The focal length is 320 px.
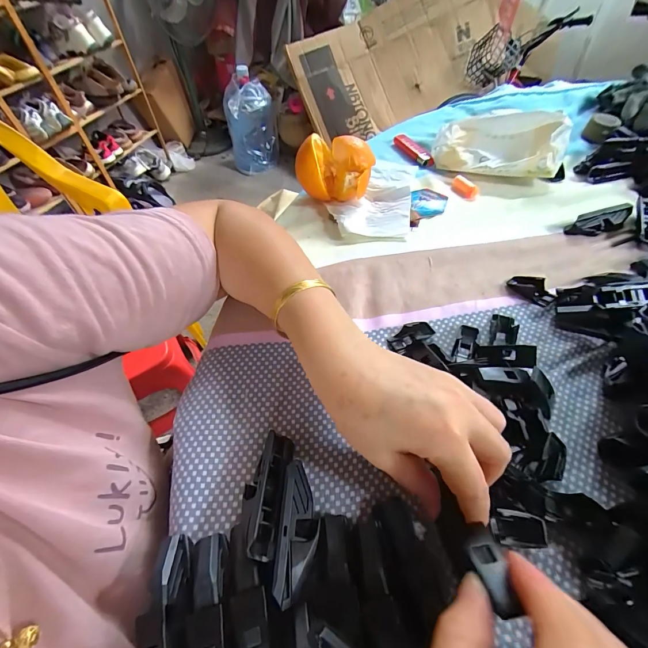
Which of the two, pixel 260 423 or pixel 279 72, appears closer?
pixel 260 423

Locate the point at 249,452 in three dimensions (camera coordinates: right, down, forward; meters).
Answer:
(-0.053, 0.092, 0.230)

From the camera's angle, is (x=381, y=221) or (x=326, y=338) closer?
(x=326, y=338)

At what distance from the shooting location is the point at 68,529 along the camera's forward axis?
0.588 ft

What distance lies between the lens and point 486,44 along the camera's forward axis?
1.682m

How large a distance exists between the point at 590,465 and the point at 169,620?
272mm

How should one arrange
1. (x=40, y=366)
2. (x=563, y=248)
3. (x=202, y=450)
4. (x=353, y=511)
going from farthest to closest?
(x=563, y=248) > (x=202, y=450) > (x=353, y=511) > (x=40, y=366)

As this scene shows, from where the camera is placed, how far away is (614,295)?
262 millimetres

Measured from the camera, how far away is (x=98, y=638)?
189 millimetres

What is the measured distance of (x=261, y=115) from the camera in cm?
190.9

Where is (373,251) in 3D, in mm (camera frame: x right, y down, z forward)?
(52, -76, 339)

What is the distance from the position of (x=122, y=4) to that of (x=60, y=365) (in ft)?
9.083

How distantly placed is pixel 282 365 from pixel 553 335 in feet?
0.767

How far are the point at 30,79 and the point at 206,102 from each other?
3.429 feet

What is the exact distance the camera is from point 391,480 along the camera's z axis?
217 millimetres

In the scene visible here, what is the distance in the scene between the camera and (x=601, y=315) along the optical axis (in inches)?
10.48

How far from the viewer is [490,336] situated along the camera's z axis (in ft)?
0.924

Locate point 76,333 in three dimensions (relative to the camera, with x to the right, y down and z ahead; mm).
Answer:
(-144, 6, 187)

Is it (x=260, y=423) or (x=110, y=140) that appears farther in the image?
(x=110, y=140)

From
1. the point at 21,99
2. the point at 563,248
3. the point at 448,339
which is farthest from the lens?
the point at 21,99

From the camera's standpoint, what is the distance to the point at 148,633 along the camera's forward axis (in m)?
0.163

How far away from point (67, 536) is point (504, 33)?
2424 mm

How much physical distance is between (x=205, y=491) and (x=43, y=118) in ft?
6.099
